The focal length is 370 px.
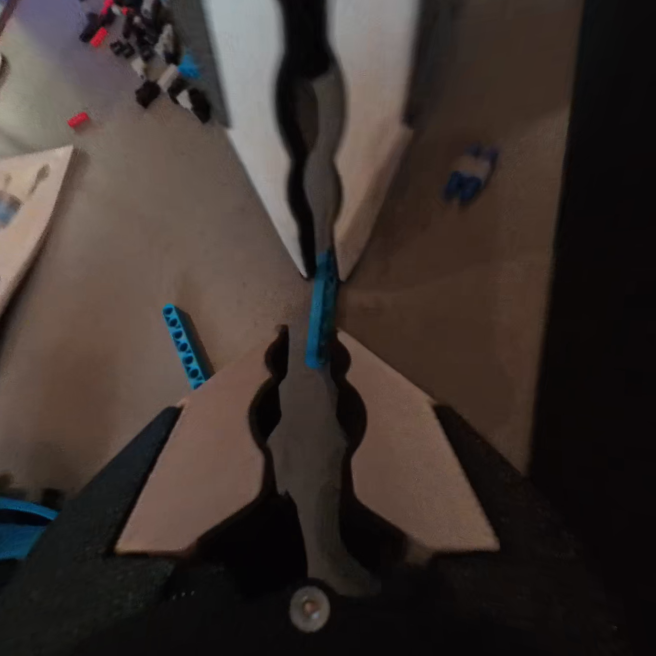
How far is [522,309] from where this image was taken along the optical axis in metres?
0.149

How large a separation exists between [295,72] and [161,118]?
166mm

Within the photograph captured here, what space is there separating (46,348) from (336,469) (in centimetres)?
19.5

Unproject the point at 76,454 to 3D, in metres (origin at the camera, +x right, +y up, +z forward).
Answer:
(-0.133, -0.067, 0.185)

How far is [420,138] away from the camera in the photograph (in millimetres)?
192

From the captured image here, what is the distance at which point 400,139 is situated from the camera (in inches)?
5.15

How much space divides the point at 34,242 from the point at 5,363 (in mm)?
83

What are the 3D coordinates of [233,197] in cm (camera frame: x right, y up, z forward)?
(-5.4, 7.1, 21.7)

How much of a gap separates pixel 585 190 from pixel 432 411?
113 millimetres

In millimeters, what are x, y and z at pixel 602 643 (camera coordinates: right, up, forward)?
(38, -44, 48)

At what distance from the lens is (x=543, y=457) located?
0.121 meters

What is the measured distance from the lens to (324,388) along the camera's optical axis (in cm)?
16.0

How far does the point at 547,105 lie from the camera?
17.8cm

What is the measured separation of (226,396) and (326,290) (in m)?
0.087

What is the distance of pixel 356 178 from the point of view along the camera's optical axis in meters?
0.139

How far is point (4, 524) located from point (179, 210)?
177 millimetres

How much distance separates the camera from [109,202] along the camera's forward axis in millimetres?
250

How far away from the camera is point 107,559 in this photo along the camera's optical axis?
0.184 ft
